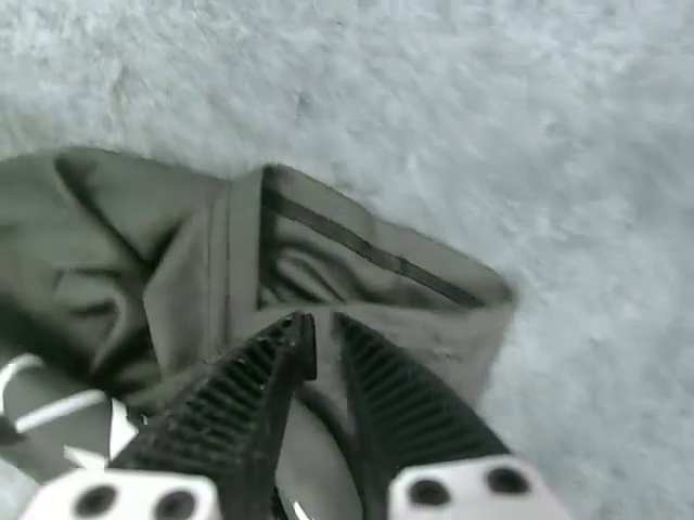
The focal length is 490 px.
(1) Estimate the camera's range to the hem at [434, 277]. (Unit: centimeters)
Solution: About 20.6 cm.
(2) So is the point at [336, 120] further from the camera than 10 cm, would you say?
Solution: Yes.
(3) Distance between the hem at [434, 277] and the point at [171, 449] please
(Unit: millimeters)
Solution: About 142 mm.
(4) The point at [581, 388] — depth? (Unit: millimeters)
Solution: About 216 mm.
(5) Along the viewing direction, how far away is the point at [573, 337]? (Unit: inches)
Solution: About 8.3 in.
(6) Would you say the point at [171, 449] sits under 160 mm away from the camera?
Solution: Yes.
